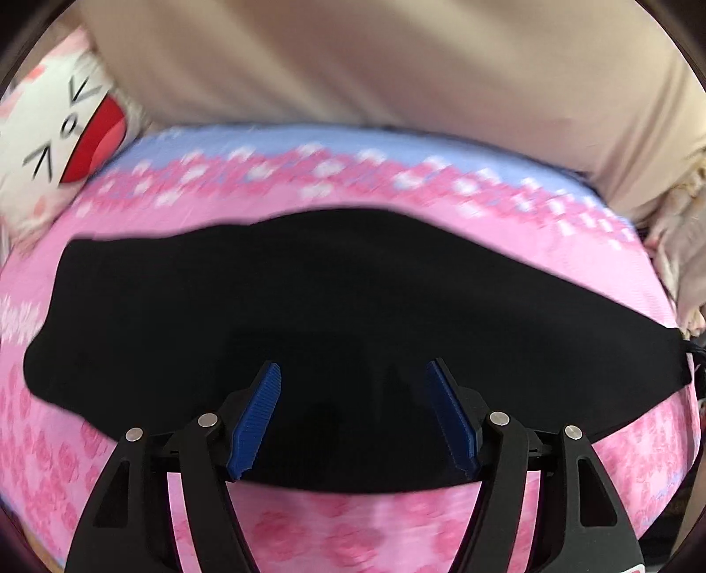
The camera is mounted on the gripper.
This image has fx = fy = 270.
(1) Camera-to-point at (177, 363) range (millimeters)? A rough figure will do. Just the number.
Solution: 155
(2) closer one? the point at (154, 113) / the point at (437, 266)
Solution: point at (437, 266)
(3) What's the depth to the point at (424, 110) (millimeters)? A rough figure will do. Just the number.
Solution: 331
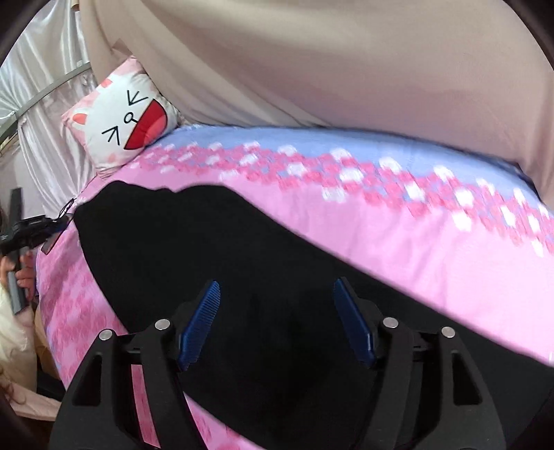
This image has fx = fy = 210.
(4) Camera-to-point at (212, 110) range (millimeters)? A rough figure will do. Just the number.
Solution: 491
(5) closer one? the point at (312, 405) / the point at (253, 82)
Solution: point at (312, 405)
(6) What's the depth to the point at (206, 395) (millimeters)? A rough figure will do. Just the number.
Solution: 126
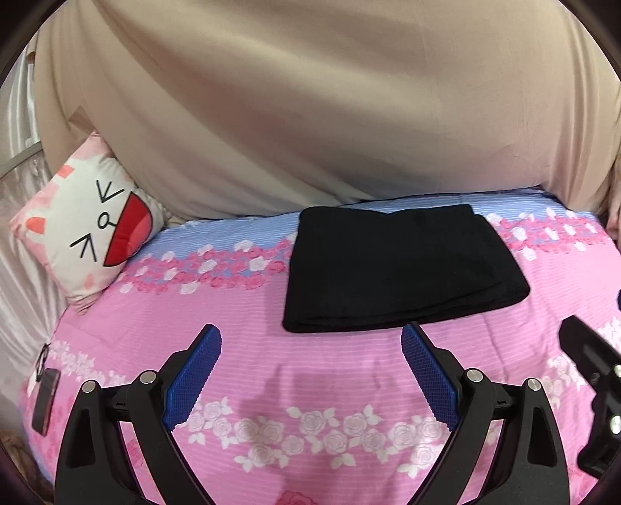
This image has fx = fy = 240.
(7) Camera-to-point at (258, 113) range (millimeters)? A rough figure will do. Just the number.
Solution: 296
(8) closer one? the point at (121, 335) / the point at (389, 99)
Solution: point at (389, 99)
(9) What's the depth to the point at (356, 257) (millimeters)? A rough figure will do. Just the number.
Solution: 278
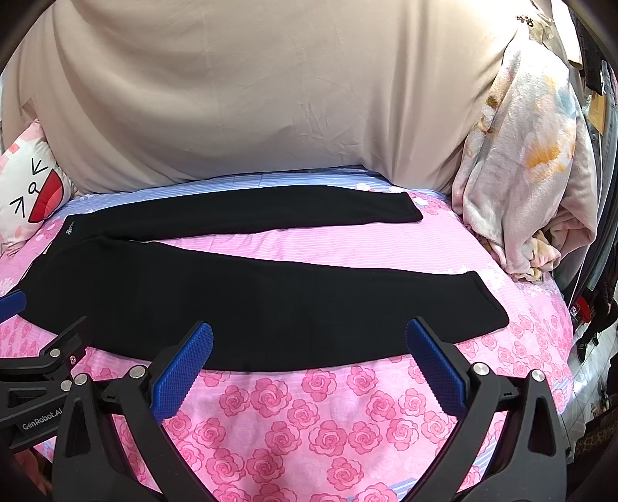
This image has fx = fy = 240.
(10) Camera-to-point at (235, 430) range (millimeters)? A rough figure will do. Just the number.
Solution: 153
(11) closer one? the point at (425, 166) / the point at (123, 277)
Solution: point at (123, 277)
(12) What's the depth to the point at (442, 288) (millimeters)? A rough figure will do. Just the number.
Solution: 295
